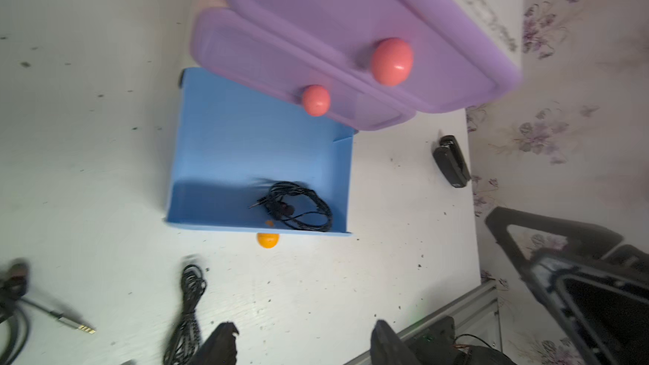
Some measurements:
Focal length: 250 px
Query: How far ahead of the fingertips is the purple drawer at pixel x=236, y=49, measured along the gripper's pointing direction?
Result: 127 millimeters or so.
Query: For alignment with the purple drawer at pixel x=236, y=49, is a left correction of the hand required? Return a boolean.
Result: True
Query: How far forward along the approach axis does the pink knob at pixel x=392, y=58 sit relative to the gripper's fingertips?
Result: Roughly 95 millimeters.
Query: On which side, left or right, of the fingers is the pink knob at pixel x=392, y=58?
Result: Right for the pink knob at pixel x=392, y=58.
